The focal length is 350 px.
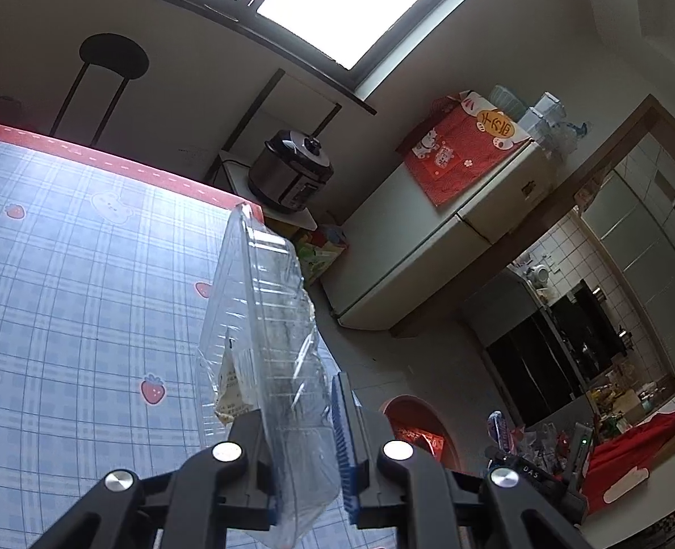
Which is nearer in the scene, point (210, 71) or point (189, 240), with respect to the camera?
point (189, 240)

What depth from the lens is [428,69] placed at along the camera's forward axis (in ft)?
4.785

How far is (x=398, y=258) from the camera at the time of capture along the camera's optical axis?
5.467ft

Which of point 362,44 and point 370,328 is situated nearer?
point 362,44

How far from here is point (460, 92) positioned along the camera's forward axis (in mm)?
1617

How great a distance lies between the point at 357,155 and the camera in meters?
1.757

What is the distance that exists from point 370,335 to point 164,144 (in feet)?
4.953

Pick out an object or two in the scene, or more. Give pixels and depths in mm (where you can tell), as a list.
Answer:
- clear plastic clamshell container [264, 345]
- blue checked tablecloth [14, 299]: 226 mm

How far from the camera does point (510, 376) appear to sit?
2.950 meters

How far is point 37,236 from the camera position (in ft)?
0.924

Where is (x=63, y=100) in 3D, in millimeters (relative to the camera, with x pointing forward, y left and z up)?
(829, 932, 641)

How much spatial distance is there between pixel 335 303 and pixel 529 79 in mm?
1822

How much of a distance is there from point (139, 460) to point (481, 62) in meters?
2.037

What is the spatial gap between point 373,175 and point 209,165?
90.8cm

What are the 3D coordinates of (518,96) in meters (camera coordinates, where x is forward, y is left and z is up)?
(1.389, -0.895, 0.880)

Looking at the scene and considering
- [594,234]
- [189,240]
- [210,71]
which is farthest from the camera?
[594,234]

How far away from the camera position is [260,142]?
146.4 centimetres

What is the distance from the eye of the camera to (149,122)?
1135mm
